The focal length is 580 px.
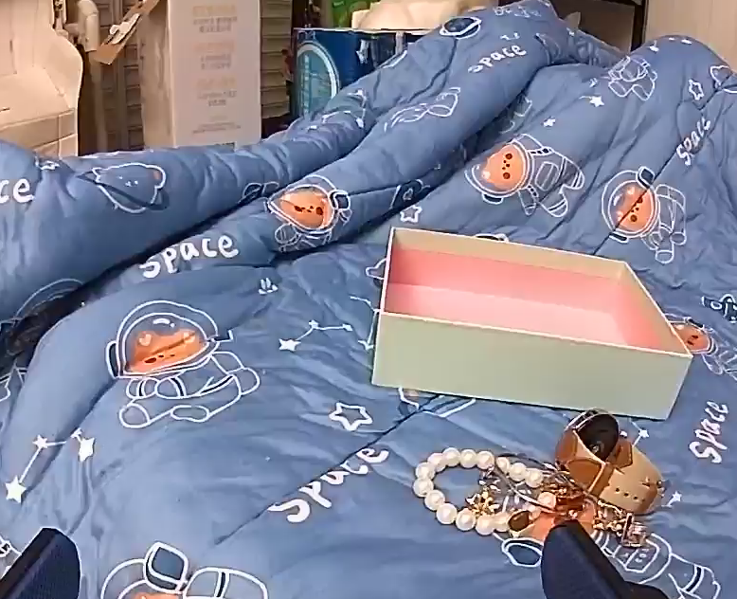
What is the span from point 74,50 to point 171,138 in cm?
67.3

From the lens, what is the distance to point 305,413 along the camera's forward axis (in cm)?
30.7

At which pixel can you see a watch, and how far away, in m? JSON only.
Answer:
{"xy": [602, 449], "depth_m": 0.283}

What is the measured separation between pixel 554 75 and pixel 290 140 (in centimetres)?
31.1

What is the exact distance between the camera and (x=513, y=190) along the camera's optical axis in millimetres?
536

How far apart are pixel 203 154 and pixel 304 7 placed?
0.783 m

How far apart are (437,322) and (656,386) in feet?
0.484

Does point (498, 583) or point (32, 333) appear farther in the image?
point (32, 333)

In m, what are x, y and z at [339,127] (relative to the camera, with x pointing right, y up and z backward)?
(-0.027, 0.177, -0.579)

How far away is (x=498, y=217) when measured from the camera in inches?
21.46

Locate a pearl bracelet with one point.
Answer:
(458,487)

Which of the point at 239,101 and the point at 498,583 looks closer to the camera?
the point at 498,583

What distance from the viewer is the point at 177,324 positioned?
0.347 metres

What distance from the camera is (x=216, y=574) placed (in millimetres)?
209

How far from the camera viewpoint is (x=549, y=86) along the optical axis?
0.597 metres

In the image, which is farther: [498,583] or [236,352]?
[236,352]

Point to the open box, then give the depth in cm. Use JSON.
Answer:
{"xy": [530, 362], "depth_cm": 33.0}

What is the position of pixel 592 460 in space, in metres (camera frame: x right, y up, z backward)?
(0.111, -0.075, -0.262)

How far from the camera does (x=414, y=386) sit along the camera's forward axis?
0.343 metres

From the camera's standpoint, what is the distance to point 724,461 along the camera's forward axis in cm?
30.5
